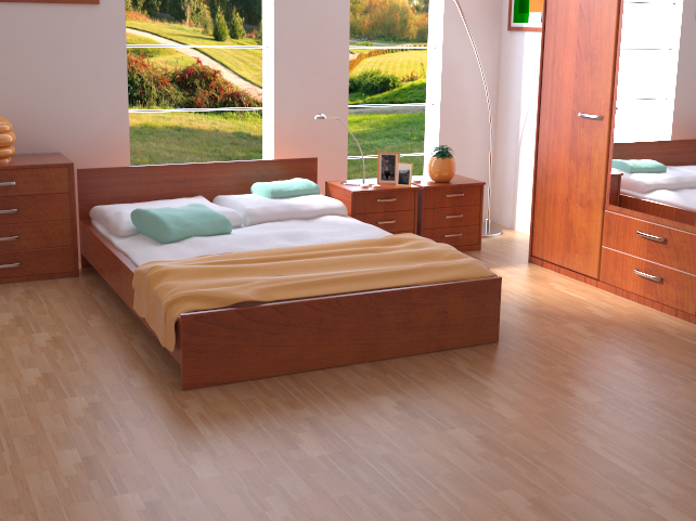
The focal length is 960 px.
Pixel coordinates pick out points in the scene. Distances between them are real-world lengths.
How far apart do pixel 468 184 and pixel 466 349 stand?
6.11ft

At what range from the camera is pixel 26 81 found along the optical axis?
17.2 ft

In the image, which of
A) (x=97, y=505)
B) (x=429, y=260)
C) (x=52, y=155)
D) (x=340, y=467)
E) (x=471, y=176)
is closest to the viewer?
(x=97, y=505)

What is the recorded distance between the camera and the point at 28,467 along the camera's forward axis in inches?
118

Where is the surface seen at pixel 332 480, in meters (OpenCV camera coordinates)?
(-0.05, 0.67, 2.95)

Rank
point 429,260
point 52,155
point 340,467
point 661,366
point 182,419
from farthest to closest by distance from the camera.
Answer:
point 52,155, point 429,260, point 661,366, point 182,419, point 340,467

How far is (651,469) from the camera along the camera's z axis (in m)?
3.05

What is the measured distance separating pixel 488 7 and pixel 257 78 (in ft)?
7.51

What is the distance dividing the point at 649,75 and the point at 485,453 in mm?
2361

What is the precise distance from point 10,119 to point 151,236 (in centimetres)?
123

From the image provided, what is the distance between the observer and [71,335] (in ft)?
13.9

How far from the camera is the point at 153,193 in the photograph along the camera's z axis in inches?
214

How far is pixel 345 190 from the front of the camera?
554cm

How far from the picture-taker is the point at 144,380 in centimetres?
373

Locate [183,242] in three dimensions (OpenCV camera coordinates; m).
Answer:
(-0.79, -0.09, 4.61)

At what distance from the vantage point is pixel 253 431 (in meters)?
3.28

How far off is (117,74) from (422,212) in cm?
193

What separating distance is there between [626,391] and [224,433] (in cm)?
154

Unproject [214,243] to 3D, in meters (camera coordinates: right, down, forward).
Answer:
(-0.64, -0.08, 4.61)

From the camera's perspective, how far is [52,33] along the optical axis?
5.23 metres

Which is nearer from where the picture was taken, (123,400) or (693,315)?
(123,400)

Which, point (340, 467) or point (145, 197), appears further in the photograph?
point (145, 197)
